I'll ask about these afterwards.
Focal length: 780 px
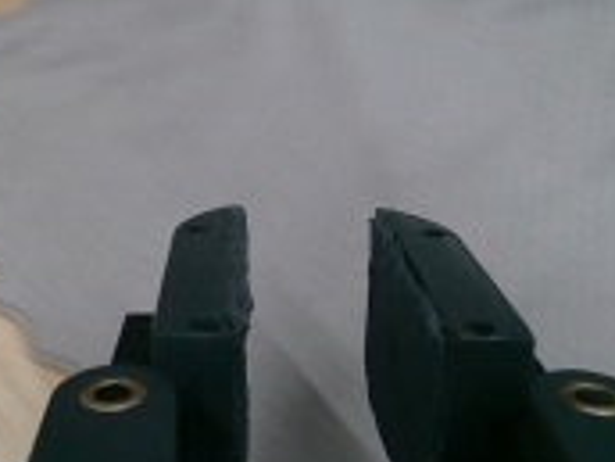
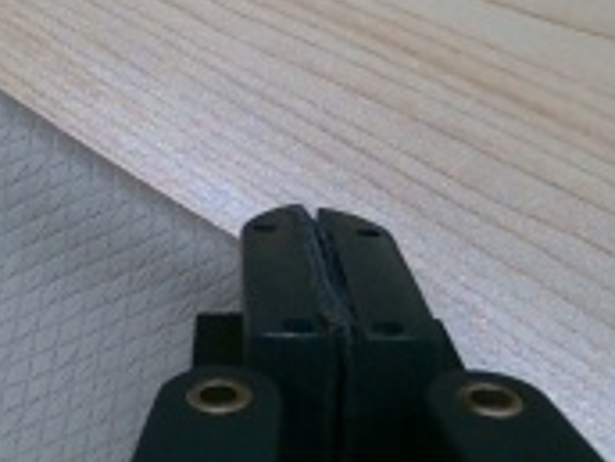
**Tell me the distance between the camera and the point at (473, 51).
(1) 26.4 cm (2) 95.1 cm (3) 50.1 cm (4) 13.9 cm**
(4)

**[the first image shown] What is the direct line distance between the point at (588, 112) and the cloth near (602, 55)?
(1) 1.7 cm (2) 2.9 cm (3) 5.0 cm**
(1)

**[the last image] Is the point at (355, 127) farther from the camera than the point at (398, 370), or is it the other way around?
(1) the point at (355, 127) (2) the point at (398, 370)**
(1)

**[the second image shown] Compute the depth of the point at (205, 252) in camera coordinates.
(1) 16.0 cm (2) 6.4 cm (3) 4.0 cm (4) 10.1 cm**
(4)

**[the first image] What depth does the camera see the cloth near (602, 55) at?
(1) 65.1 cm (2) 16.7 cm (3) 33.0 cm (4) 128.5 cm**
(2)

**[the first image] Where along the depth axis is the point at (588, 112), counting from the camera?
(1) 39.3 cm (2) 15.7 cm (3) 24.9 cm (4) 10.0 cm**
(2)

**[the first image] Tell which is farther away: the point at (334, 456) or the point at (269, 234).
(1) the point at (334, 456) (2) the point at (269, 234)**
(2)

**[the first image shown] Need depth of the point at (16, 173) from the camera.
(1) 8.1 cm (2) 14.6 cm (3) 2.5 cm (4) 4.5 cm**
(2)

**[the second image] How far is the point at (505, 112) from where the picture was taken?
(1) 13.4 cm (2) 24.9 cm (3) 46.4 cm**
(1)

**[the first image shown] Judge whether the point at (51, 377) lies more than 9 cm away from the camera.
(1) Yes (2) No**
(1)

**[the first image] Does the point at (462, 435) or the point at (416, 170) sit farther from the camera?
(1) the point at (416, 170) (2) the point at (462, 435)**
(1)

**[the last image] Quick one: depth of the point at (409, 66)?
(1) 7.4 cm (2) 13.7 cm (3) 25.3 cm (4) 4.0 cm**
(2)

